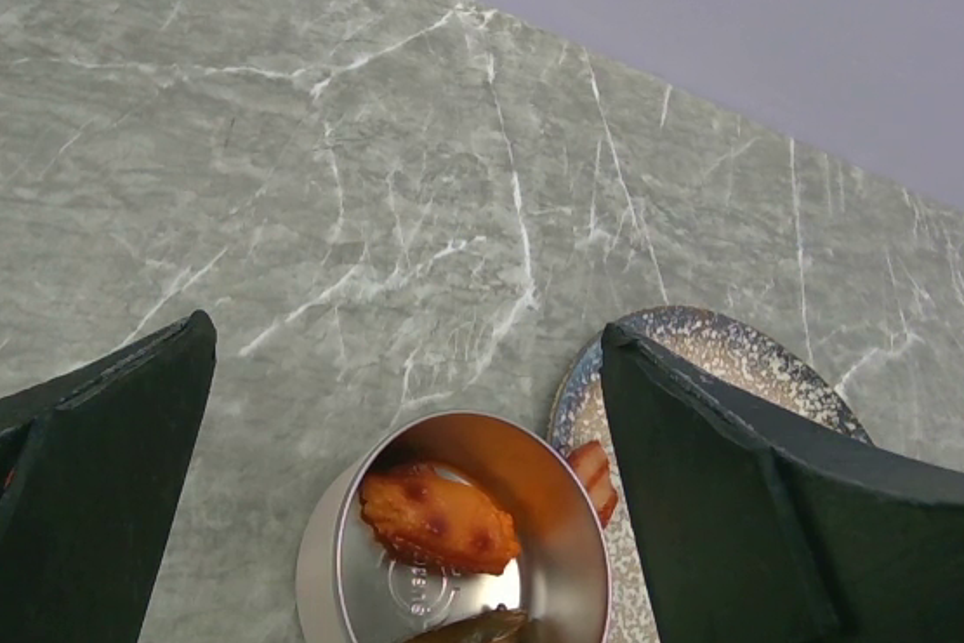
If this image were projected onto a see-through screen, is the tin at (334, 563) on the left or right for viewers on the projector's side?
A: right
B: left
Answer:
B
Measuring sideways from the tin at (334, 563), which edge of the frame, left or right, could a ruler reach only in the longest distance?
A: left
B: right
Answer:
B
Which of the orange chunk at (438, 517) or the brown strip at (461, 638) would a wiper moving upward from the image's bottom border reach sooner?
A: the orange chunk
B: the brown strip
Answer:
B
